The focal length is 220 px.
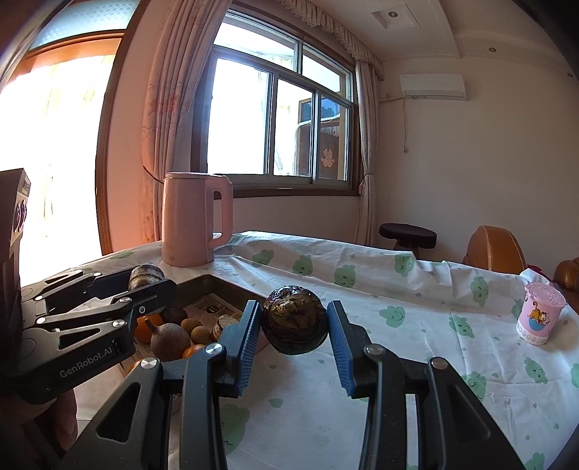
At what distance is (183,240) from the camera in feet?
1.505

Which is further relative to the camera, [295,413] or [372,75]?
[372,75]

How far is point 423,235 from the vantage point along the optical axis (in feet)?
5.688

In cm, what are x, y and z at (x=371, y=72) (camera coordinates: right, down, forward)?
(93.1, -206.9, 185.4)

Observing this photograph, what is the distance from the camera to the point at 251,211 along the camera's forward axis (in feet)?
4.707

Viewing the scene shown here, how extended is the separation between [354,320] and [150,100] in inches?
47.01

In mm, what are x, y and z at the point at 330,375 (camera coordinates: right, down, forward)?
(41, 134, 207)

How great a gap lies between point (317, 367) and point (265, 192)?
54.19 inches

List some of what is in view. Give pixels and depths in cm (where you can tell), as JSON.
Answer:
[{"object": "small pink cup", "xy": [541, 315]}, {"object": "tin", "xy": [232, 286], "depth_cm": 31.2}]

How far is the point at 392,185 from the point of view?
2290 mm

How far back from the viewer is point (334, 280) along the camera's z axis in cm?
43.0

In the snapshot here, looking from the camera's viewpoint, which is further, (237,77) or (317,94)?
(317,94)

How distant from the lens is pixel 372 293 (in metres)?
0.385

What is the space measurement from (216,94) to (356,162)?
1623 mm

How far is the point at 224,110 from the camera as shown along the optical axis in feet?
3.893

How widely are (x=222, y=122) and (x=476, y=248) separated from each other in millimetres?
1951

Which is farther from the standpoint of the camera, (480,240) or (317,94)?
(317,94)

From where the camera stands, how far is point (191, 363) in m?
0.065
